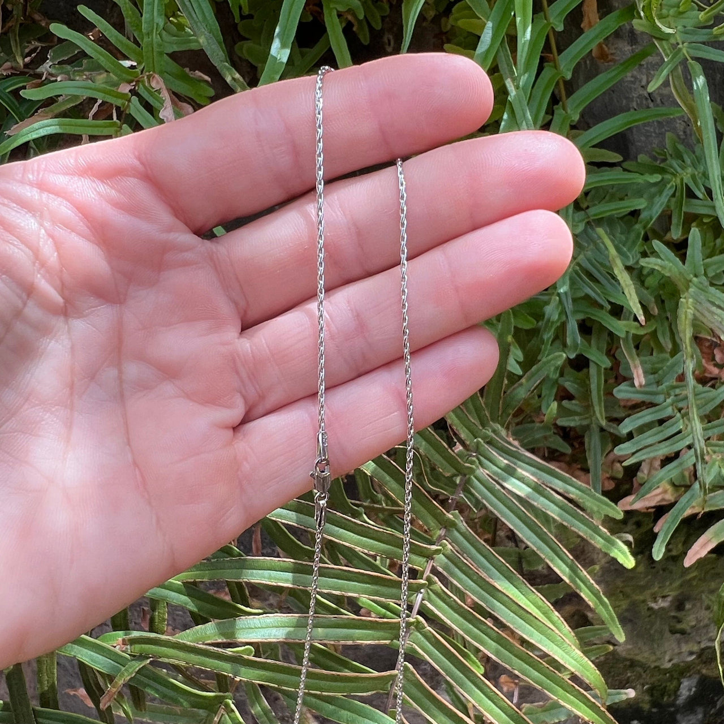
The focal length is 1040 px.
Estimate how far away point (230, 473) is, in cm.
22.3
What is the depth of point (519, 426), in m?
0.266
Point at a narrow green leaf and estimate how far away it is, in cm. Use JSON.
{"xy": [256, 667], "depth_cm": 22.5}
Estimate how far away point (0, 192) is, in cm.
22.2
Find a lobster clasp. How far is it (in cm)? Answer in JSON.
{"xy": [321, 479], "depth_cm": 22.4}
